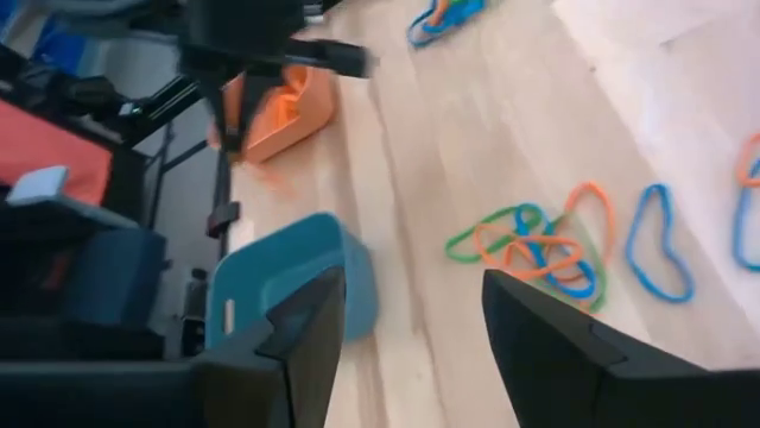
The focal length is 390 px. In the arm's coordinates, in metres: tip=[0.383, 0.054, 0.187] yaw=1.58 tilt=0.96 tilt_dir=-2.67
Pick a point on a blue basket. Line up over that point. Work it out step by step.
Blue basket: pixel (263, 272)
Where the gripper would land: (550, 354)
Error right in the picture ≈ -0.252 m
Error up in the picture ≈ 0.090 m
Picture right, in the arm's axes = (cos(yaw), sin(yaw)) = (cos(1.58), sin(1.58)) = (-0.009, 1.000)
Picture up, in the arm's axes = (-sin(yaw), cos(yaw)) = (-1.000, -0.009)
Move = error right × picture right + error up × picture up = -0.252 × (-0.009, 1.000) + 0.090 × (-1.000, -0.009) = (-0.088, -0.253) m
New position = tip + move = (0.383, 0.054) + (-0.088, -0.253) = (0.295, -0.199) m
Distance to move = √((-0.088)² + (-0.253)²) = 0.268 m
Already lined up (within 0.02 m)? 0.268 ≥ 0.02, so no
